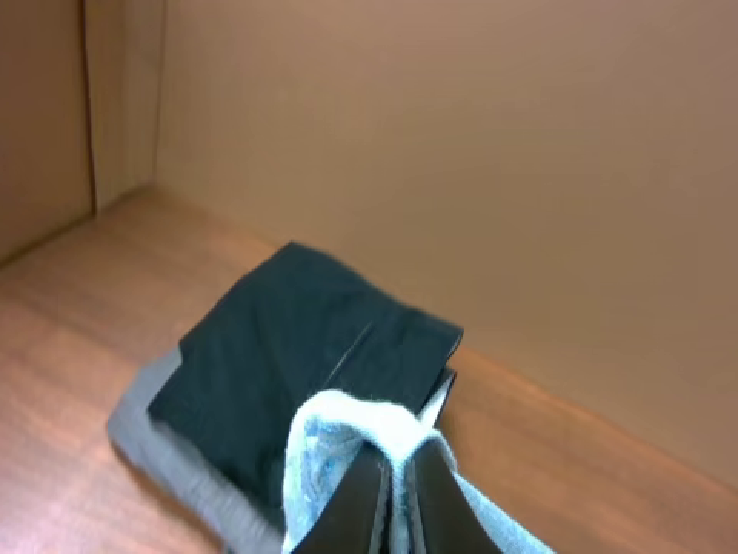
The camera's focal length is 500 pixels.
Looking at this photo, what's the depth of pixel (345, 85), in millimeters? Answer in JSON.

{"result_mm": 573}

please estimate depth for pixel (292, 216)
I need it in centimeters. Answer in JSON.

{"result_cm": 71.8}

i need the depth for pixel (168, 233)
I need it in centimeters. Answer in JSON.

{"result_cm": 72.0}

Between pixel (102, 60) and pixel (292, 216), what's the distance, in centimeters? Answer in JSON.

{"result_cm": 28.8}

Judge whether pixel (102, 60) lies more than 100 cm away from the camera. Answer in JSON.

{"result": false}

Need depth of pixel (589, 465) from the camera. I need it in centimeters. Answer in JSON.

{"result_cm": 64.1}

